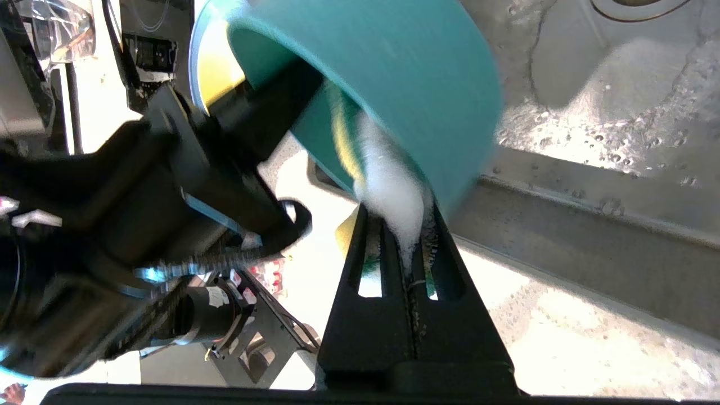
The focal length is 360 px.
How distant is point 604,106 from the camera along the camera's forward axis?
37.6 cm

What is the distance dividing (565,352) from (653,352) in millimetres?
55

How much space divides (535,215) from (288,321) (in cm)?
38.0

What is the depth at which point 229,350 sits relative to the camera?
59.9 cm

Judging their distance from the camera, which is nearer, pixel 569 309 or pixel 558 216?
pixel 569 309

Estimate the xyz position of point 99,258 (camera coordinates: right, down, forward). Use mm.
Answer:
(-114, 24, 157)

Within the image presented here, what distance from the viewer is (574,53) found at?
1.257 ft

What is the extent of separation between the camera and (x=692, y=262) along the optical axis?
0.326 m

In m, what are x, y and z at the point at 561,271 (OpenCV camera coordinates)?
(0.164, 0.055, 0.292)

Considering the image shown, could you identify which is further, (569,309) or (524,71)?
(524,71)

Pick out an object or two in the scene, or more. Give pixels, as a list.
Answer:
- bowl [394, 73]

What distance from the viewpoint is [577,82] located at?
38.7 centimetres

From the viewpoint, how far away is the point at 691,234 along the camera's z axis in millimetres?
359

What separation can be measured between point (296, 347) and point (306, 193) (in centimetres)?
24.3

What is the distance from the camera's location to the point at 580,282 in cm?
28.0

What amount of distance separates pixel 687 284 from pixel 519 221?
14.3 centimetres

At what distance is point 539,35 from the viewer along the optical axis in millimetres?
402

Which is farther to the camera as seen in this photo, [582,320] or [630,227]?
[630,227]
